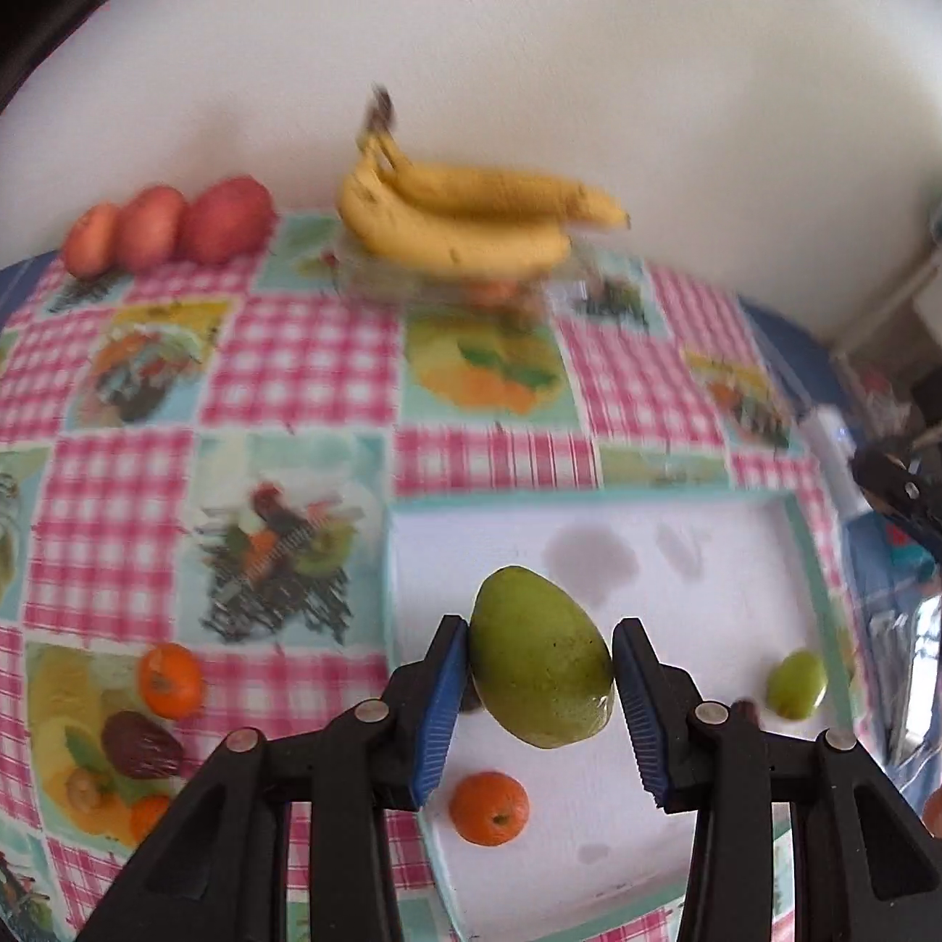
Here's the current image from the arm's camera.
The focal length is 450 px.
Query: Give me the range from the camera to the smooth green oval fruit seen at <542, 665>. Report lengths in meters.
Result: approx. 0.101 m
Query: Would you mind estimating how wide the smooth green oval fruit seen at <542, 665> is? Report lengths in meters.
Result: approx. 0.035 m
